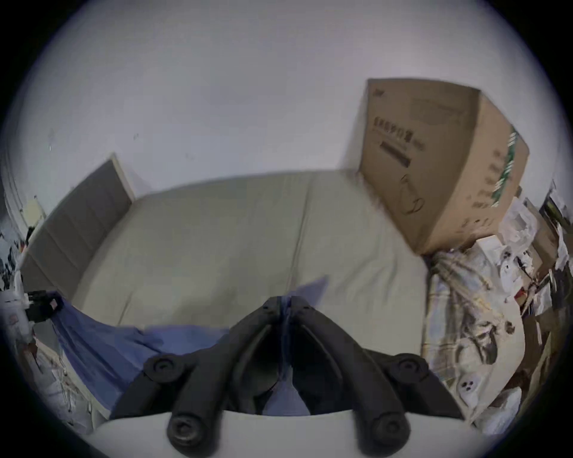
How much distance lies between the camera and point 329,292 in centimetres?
37.9

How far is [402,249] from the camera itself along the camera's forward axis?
1.472 ft

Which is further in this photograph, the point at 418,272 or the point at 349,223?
the point at 349,223

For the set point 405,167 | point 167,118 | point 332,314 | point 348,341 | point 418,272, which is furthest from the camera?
point 167,118

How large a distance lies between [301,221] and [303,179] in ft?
0.993

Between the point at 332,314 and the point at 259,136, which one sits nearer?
the point at 332,314

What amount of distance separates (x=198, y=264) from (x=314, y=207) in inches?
17.47

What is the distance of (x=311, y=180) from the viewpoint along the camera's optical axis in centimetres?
77.6

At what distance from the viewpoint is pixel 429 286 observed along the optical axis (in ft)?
1.110

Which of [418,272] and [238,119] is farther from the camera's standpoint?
[238,119]

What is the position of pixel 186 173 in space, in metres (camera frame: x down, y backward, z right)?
(-0.327, -0.839, -0.582)

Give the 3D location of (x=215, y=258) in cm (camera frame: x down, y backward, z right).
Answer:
(8.9, -47.5, -21.3)

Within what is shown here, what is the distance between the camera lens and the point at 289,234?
0.526 m

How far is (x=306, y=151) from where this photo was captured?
0.799m

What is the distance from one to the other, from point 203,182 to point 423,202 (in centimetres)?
102.2

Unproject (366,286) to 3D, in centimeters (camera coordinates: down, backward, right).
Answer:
(14.3, -37.9, 20.2)

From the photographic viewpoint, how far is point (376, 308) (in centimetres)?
33.4

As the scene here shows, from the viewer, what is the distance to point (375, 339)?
28.3 cm

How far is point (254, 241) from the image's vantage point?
20.26 inches

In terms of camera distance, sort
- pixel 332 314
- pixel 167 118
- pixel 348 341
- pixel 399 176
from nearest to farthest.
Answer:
pixel 348 341 → pixel 332 314 → pixel 399 176 → pixel 167 118

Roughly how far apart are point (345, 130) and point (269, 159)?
1.379 feet

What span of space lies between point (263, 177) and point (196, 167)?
0.392m

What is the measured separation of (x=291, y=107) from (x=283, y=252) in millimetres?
644
